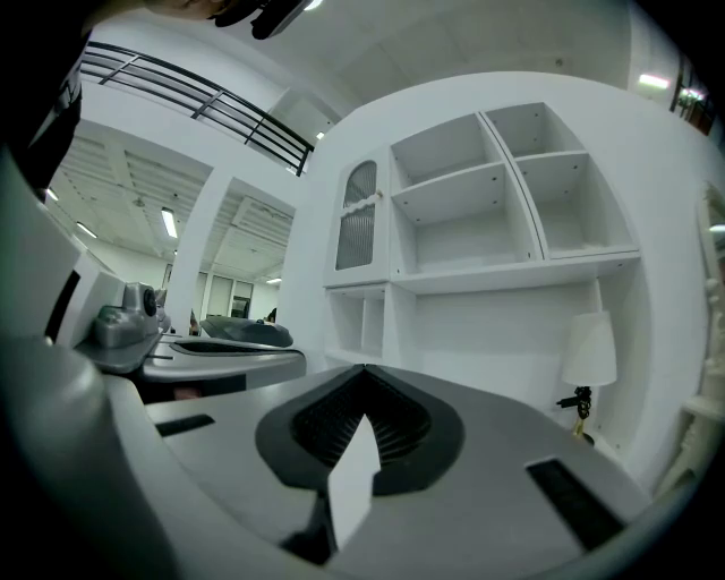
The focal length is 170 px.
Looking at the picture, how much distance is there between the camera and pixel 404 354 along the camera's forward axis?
55.7cm

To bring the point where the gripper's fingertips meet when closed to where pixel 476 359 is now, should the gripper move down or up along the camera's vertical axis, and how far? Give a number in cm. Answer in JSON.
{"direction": "down", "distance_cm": 20.1}

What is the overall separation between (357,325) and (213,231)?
3.54m

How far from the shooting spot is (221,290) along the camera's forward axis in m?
5.23

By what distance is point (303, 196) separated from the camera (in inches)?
71.45

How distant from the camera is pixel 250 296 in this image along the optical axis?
6.21 meters

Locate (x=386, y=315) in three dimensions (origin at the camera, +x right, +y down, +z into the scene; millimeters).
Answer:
(68, 89, 499)

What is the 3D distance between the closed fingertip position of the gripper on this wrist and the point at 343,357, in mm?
507

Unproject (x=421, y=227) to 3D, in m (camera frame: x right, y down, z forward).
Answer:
(0.260, -0.261, 0.723)

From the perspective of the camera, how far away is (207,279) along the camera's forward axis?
4.82m

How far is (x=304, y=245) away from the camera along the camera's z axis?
1.48m

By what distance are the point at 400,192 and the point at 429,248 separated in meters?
0.27

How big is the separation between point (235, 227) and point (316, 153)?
174.5cm

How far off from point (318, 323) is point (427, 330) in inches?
28.80

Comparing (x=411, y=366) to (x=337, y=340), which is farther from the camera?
(x=337, y=340)

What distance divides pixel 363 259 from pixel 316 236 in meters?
0.93

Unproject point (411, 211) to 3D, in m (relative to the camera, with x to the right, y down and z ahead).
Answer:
(0.189, -0.294, 0.634)

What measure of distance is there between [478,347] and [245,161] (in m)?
2.36

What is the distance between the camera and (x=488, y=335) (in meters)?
0.49

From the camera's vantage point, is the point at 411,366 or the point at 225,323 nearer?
the point at 411,366

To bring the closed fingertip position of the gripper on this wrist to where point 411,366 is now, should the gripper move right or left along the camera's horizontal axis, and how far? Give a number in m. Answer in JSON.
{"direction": "right", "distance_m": 0.186}

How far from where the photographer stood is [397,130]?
1.00m

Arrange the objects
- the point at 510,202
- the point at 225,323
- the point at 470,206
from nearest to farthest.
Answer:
the point at 510,202
the point at 470,206
the point at 225,323

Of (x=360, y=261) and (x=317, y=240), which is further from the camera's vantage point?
(x=317, y=240)

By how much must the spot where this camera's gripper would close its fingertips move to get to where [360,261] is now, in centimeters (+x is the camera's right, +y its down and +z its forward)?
(-0.4, -13.6, 47.2)

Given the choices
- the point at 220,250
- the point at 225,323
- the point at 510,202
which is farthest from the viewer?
the point at 220,250

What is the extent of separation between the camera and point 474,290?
52.4 centimetres
